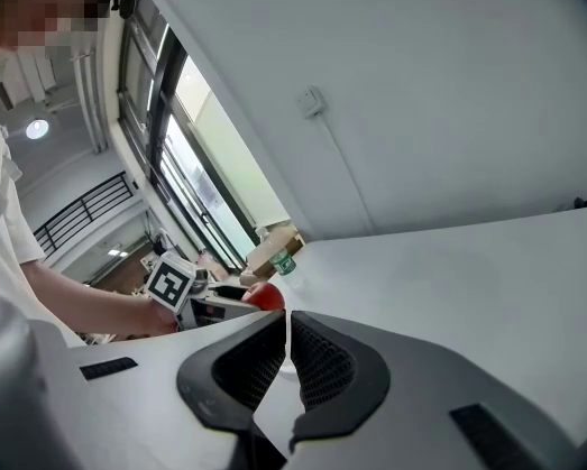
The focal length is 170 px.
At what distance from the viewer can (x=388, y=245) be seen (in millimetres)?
465

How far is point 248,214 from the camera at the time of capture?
1.59 m

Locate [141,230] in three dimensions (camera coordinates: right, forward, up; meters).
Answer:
(-3.575, 3.210, 0.065)

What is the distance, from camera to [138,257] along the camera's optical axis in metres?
3.11

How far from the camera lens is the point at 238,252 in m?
2.22

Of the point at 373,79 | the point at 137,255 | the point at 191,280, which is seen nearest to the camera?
the point at 191,280

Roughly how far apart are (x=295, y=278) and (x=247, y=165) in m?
0.99

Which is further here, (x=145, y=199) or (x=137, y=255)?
(x=137, y=255)

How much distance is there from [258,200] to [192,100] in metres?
1.10

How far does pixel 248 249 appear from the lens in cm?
197.5

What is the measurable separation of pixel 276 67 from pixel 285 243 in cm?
70.8

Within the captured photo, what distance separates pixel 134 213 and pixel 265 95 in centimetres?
426.7

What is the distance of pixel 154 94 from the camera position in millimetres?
1117

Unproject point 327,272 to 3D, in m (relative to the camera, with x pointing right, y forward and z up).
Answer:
(0.106, 0.525, -0.117)

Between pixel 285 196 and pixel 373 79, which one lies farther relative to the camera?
pixel 285 196

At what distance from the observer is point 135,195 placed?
2.98m

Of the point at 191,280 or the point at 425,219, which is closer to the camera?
the point at 191,280

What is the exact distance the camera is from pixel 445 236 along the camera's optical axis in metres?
0.35

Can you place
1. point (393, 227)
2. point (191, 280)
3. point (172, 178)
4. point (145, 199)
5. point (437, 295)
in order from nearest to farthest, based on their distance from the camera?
point (191, 280)
point (437, 295)
point (393, 227)
point (172, 178)
point (145, 199)

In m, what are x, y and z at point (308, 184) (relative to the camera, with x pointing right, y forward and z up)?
(0.061, 0.680, 0.208)

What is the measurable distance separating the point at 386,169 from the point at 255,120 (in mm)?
554

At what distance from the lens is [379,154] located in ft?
1.52

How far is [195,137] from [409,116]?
1.65 m
